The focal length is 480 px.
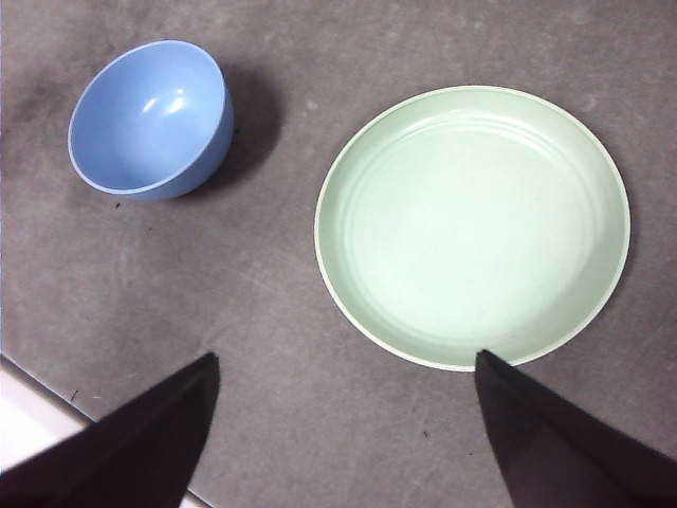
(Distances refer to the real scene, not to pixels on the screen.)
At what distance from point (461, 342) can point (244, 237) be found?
184 mm

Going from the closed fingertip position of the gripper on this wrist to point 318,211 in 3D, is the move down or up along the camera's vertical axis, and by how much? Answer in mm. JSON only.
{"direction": "up", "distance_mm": 59}

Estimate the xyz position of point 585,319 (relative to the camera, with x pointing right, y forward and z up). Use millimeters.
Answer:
(140, 282, -39)

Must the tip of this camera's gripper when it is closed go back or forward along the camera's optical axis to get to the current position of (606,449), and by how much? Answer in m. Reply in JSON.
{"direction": "back", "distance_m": 0.046}

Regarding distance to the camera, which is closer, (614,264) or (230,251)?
(614,264)

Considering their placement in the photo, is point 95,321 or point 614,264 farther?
point 95,321

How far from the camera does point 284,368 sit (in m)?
0.34

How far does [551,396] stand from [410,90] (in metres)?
0.33

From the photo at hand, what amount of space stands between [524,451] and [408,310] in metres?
0.23

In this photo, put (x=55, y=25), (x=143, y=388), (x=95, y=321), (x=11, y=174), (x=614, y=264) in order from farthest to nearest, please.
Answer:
(x=55, y=25) > (x=11, y=174) > (x=95, y=321) > (x=143, y=388) > (x=614, y=264)

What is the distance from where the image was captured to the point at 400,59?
39.8 centimetres

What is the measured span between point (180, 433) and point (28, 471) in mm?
31

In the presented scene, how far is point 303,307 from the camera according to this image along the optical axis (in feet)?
1.15

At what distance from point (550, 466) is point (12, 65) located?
24.47 inches

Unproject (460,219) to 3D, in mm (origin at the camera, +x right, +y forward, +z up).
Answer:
(80, 338, 23)

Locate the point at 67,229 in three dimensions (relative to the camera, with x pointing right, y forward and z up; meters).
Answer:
(-0.245, 0.420, 0.021)

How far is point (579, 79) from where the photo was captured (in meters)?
0.36

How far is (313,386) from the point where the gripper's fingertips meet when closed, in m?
0.22

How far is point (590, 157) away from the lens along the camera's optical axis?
12.37 inches

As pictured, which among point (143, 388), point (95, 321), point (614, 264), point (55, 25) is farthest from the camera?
point (55, 25)

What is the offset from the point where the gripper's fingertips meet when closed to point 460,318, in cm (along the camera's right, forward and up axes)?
(7.4, 19.3, -1.4)

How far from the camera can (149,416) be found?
88mm

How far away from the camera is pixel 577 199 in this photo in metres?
0.32

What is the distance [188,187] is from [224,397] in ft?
0.52

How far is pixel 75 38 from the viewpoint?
0.50 meters

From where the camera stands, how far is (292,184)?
384 mm

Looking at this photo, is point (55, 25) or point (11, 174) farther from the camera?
point (55, 25)
